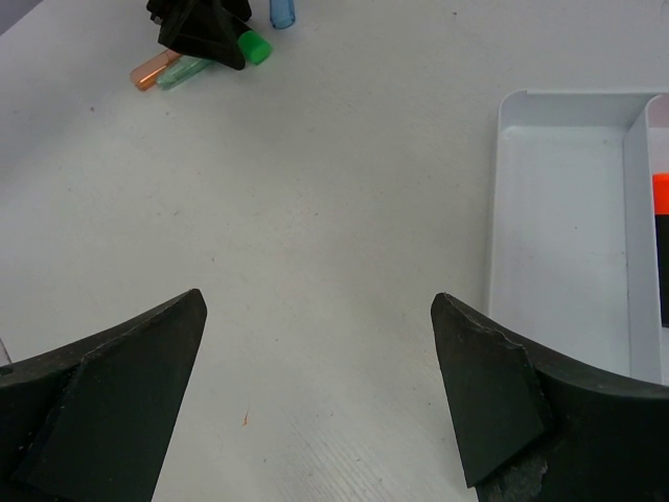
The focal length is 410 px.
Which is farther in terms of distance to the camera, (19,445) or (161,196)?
(161,196)

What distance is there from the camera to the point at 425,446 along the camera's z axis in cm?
27.3

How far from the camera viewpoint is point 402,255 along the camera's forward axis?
323mm

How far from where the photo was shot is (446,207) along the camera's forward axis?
1.075ft

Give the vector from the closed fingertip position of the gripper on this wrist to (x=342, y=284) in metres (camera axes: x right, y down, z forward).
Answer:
(0.012, 0.006, 0.177)

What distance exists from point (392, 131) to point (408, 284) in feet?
0.468

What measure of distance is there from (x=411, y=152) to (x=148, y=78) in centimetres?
30.9

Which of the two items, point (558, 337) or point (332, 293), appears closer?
point (558, 337)

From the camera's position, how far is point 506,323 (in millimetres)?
286

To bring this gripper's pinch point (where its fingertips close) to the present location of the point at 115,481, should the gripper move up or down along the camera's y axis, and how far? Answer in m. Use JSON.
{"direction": "down", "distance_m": 0.035}

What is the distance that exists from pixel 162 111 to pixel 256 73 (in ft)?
0.365

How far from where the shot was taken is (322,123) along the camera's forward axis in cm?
38.5

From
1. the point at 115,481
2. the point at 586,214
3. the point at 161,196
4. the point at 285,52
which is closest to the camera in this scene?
the point at 115,481

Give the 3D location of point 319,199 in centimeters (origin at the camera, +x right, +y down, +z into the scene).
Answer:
(-1.4, -5.0, 35.8)

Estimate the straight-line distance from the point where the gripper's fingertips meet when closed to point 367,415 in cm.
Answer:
17.1

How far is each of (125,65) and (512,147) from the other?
0.444 metres

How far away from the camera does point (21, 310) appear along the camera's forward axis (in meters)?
0.393

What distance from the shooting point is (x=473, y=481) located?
0.108 meters

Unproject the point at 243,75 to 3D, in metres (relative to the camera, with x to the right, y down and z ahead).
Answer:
(-0.097, -0.191, 0.430)

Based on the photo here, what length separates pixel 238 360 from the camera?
1.065 feet

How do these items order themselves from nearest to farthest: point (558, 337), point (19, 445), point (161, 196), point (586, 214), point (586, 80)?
point (19, 445) → point (558, 337) → point (586, 214) → point (586, 80) → point (161, 196)

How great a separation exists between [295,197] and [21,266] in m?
0.295

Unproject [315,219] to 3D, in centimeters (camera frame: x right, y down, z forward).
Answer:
(-1.7, -3.3, 35.2)

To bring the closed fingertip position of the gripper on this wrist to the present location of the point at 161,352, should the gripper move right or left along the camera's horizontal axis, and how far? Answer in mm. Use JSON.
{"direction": "left", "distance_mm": 43}

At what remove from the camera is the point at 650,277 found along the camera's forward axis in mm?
249

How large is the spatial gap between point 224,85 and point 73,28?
27.5 cm
